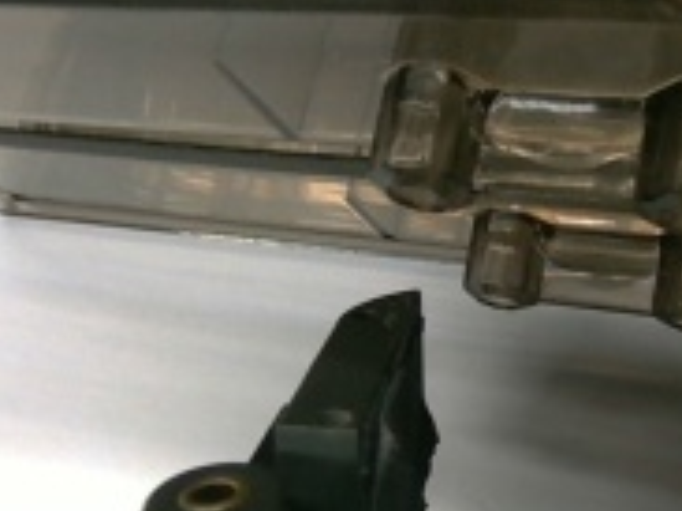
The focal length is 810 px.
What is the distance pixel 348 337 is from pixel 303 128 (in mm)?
26

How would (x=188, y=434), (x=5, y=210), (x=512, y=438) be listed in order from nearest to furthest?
(x=512, y=438) → (x=188, y=434) → (x=5, y=210)

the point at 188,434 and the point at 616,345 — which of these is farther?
the point at 188,434

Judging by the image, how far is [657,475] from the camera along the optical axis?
107 millimetres

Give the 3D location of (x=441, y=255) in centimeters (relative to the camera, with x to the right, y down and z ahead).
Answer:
(1.6, 0.0, 12.7)

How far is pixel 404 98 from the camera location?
7.6cm

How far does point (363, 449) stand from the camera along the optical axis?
68 millimetres

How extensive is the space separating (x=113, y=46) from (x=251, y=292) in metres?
0.07

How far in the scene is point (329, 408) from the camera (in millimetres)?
71

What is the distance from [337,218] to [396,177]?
32 mm

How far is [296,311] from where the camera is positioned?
0.452 feet

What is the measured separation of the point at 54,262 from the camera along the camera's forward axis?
16.0cm

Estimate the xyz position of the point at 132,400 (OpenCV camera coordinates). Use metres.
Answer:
(-0.034, 0.025, 0.145)

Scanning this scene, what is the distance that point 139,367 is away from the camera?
14.6cm

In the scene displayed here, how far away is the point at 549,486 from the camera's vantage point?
11.3 cm

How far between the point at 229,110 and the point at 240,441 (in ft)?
0.22

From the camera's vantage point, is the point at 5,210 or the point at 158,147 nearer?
the point at 158,147

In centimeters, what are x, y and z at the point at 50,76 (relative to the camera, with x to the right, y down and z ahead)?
(-2.6, -1.7, 8.4)

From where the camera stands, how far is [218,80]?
3.01 inches

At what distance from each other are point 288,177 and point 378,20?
28mm

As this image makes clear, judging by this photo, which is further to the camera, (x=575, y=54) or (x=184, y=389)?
(x=184, y=389)

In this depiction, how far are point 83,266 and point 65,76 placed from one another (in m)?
0.08

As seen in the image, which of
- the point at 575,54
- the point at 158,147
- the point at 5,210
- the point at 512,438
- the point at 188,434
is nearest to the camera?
the point at 575,54
